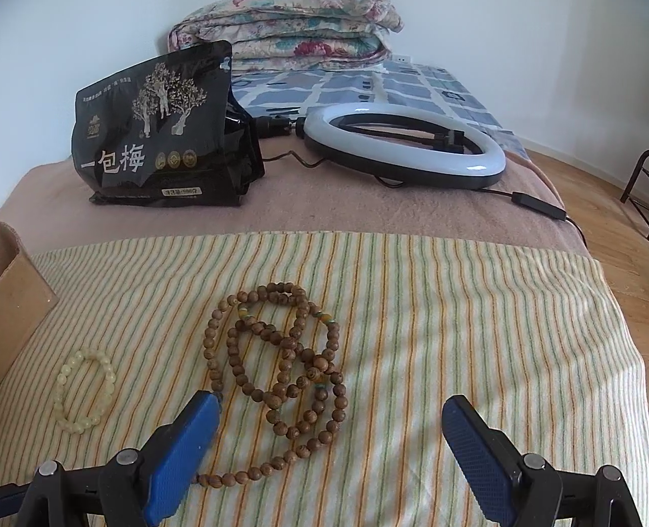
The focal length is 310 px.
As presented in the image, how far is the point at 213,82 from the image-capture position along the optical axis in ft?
0.713

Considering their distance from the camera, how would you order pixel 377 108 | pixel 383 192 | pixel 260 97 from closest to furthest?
1. pixel 383 192
2. pixel 377 108
3. pixel 260 97

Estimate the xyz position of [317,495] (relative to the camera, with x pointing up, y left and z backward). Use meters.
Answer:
(-0.104, 0.004, -0.112)

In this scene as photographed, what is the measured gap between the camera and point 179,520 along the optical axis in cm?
9.8

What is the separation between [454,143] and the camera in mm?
338

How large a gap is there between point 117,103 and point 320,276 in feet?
0.934

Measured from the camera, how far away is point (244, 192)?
0.284m

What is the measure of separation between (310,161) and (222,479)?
12.08 inches

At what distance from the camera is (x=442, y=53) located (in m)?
1.094

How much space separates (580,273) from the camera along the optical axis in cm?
20.8

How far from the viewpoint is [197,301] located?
192mm

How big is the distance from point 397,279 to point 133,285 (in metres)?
0.194

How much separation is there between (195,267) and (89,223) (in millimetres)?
195

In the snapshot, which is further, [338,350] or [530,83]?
[530,83]

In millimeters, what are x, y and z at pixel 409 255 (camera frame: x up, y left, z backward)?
(6, -61, -218)

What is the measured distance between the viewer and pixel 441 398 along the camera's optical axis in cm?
14.3

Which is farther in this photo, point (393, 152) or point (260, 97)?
point (260, 97)

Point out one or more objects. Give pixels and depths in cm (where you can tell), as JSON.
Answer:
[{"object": "ring light", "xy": [401, 145]}, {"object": "black snack bag", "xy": [163, 135], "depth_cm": 24.7}, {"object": "long brown wooden bead necklace", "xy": [280, 362]}]
